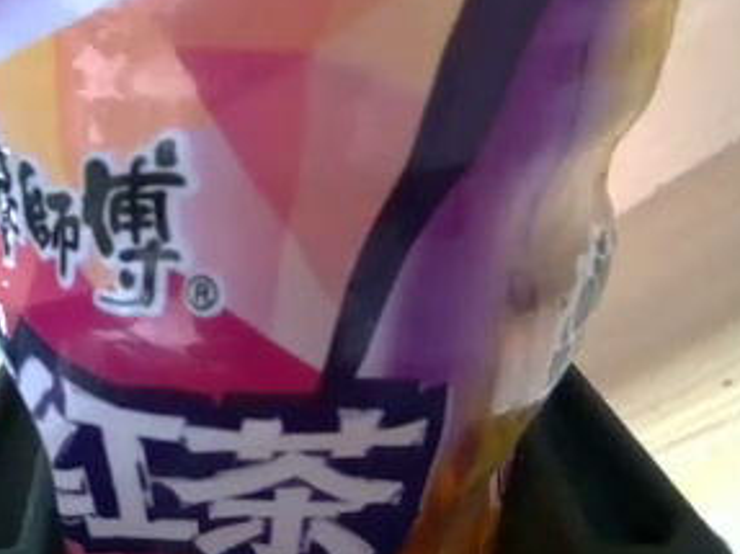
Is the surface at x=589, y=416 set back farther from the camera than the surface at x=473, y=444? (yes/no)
Yes

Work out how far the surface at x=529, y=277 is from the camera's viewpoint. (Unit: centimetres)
7.0 cm

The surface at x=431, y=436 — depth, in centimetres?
7.1 cm

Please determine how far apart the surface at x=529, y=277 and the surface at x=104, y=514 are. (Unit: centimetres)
4.2 cm

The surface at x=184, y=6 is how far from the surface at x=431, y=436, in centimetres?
4.0 cm

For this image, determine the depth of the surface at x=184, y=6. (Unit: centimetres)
5.2 cm

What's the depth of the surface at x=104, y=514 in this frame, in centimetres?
7.1 cm

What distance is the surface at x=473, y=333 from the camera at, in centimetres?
6.9 cm

